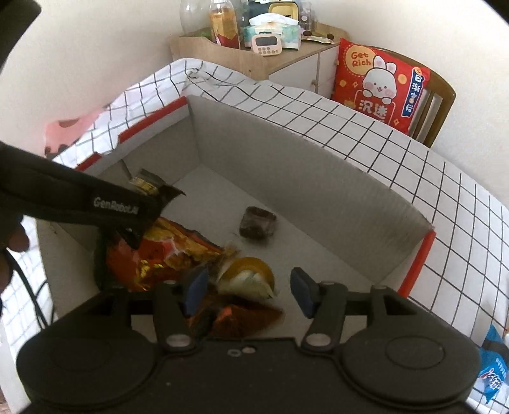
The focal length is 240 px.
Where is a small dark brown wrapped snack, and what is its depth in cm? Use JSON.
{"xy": [258, 223], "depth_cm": 23.0}
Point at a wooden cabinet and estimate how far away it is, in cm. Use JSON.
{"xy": [286, 60], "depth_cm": 48.6}
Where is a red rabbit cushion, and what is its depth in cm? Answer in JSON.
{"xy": [379, 83], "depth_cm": 63.5}
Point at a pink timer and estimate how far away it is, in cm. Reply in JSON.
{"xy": [266, 45], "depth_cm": 48.2}
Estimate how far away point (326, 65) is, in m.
0.646
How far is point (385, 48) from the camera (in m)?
0.624
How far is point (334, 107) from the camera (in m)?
0.386
